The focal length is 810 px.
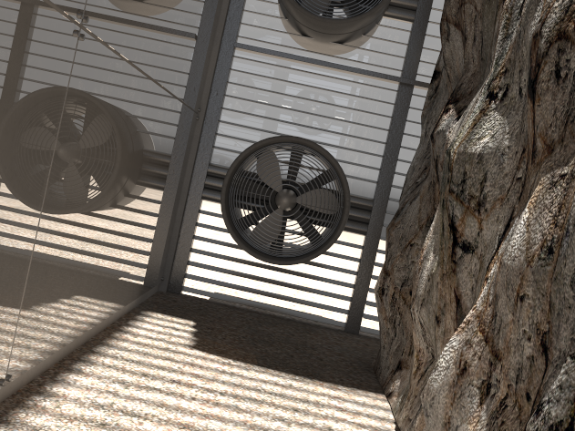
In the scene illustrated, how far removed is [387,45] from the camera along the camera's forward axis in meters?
11.4

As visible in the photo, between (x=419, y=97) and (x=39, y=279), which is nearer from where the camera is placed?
(x=39, y=279)

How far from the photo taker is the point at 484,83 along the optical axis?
628cm

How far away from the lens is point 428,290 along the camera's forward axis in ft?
21.5

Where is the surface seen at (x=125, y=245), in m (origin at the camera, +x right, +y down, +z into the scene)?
(-1.64, 0.30, 8.13)

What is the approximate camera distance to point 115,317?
859 cm

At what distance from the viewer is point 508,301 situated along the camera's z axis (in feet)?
14.4

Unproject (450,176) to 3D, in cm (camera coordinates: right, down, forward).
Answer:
(117, -28, 586)

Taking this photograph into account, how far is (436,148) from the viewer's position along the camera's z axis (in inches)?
305

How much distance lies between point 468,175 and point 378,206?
5692 millimetres

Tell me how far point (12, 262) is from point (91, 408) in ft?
4.43

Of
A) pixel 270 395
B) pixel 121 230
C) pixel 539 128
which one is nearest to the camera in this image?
pixel 539 128

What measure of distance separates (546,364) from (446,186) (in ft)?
7.18

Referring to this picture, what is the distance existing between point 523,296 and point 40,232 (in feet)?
9.98

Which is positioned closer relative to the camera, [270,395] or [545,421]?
[545,421]

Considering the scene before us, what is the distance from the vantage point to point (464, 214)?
18.6 ft

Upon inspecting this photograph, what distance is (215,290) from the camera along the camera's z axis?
37.8ft

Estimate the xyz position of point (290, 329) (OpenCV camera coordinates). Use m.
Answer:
(0.03, 1.48, 10.58)

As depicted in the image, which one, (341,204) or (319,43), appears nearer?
(341,204)

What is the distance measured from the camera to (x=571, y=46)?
440 cm

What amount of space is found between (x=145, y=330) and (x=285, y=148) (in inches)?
122

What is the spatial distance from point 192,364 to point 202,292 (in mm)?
3881

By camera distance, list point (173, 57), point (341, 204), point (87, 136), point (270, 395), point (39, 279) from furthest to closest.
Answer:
point (341, 204), point (173, 57), point (270, 395), point (87, 136), point (39, 279)
